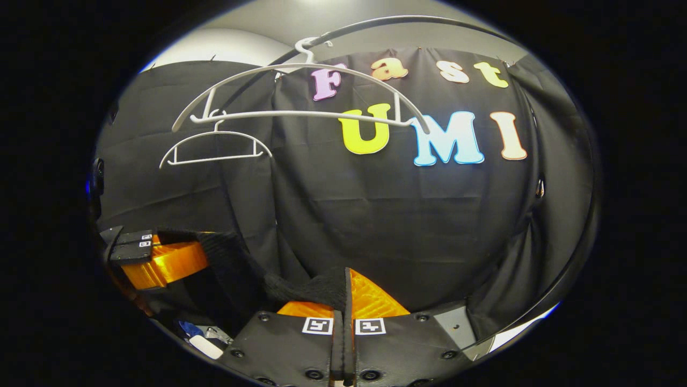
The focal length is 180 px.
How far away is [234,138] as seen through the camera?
79.9 cm

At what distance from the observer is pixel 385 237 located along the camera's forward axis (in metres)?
0.825

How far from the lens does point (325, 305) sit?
87 millimetres

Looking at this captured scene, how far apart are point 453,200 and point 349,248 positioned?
0.604 m

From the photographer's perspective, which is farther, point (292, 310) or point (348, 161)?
point (348, 161)

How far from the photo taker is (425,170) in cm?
73.0

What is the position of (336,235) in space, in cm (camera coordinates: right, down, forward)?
(-4.8, 23.6, 92.9)

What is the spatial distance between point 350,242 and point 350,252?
0.074m

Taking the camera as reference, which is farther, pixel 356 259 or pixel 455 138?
pixel 356 259

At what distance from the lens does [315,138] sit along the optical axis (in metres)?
0.948

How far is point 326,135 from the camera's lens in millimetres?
922

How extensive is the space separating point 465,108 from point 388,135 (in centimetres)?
46.5

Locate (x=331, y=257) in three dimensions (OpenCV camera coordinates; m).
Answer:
(-0.076, 0.399, 0.957)

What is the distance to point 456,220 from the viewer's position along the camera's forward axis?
675 mm

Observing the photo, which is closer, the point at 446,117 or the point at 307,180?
the point at 446,117

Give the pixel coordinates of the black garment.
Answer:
(241, 269)

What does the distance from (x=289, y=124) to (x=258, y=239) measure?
82.4cm

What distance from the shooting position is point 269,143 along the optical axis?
3.427ft

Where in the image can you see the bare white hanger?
[300,102]
